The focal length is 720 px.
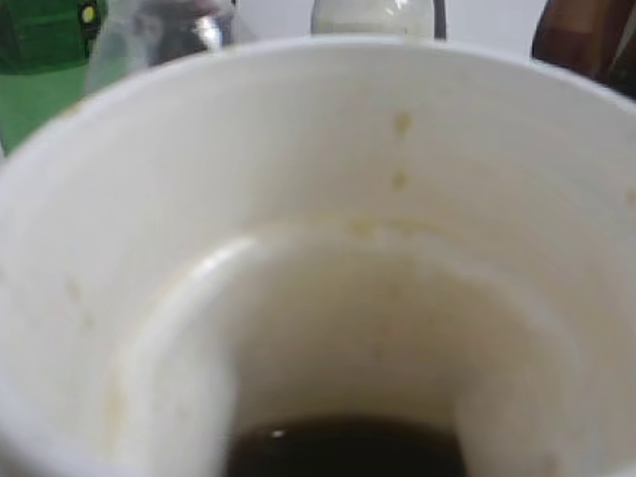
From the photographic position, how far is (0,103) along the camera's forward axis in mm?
289

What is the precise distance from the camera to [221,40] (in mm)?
165

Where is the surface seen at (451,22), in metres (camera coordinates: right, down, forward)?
(0.114, -0.185, 0.605)

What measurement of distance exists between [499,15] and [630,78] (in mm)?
316

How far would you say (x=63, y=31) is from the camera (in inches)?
10.89

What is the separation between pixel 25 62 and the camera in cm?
27.8

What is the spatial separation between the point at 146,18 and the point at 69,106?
0.15m

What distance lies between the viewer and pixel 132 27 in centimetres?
15.9

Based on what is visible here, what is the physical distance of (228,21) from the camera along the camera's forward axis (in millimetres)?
166

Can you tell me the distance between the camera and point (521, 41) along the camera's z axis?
1.824 ft

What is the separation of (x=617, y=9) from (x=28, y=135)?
0.26 meters

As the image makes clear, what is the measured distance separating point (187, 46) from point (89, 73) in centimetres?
2.6

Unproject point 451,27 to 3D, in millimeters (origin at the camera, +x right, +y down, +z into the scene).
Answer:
(112, -178, 596)

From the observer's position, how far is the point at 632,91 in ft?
1.07

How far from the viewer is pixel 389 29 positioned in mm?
290

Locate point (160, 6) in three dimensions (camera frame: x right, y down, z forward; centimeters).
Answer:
(-3.5, -5.1, 15.6)
